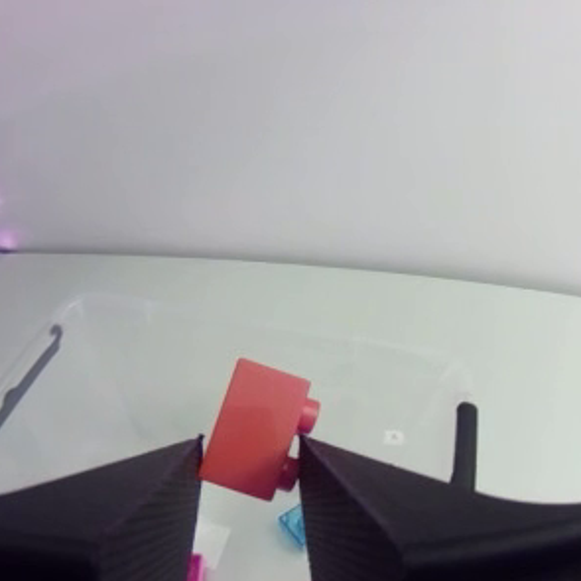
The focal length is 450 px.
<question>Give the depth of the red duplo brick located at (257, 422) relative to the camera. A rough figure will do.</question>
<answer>About 11cm.</answer>
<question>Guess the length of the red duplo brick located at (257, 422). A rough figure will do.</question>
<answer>My estimate is 3cm.</answer>
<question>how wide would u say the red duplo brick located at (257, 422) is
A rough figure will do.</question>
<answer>Around 2cm across.</answer>
